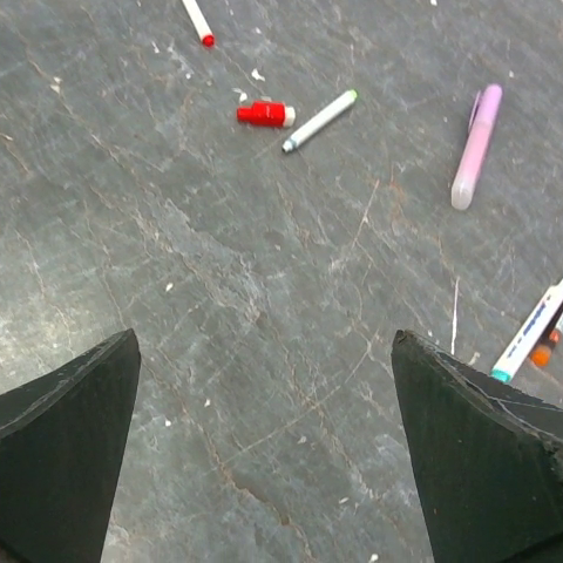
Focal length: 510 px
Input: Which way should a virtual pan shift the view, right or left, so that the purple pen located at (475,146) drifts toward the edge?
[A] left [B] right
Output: A
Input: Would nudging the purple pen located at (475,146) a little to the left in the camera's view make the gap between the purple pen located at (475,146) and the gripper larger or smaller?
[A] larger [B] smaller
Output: B
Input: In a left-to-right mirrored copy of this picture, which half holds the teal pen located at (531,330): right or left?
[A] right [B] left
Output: B
